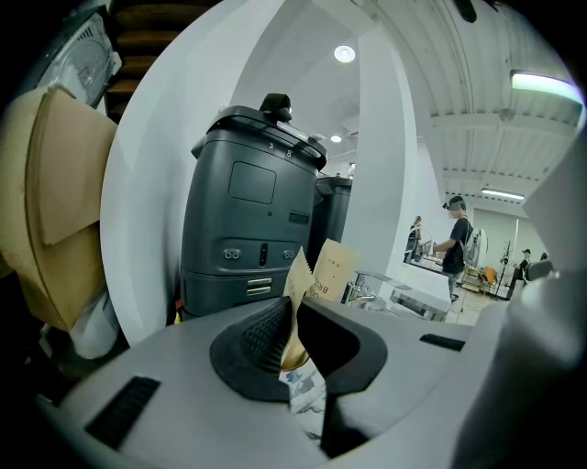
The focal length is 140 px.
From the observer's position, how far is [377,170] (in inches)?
19.88

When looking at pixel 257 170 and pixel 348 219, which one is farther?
pixel 348 219

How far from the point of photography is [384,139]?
47.0 cm

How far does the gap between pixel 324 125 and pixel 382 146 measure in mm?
6334

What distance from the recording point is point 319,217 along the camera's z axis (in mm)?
946

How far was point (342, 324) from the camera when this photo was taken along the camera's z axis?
6.5 centimetres

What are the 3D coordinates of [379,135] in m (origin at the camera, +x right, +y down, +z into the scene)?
(0.378, -0.430, 0.490)

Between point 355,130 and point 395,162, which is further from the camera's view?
point 355,130

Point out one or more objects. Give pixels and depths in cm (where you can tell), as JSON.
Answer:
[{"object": "tan toothbrush packet", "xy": [298, 278]}, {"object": "dark grey cabinet", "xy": [247, 229], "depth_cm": 46.4}]

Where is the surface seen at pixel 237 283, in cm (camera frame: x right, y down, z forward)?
(-21.0, 19.3, 46.5)

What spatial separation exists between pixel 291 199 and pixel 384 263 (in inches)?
17.16

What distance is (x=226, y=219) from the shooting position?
0.424 meters

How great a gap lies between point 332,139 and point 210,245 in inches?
287.35

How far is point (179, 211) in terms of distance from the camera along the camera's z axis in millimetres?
742

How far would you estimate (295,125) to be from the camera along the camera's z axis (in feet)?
17.331

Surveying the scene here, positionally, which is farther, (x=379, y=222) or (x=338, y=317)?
(x=379, y=222)

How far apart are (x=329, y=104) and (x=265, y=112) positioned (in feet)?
19.537

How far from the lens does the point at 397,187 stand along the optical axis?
1.415ft
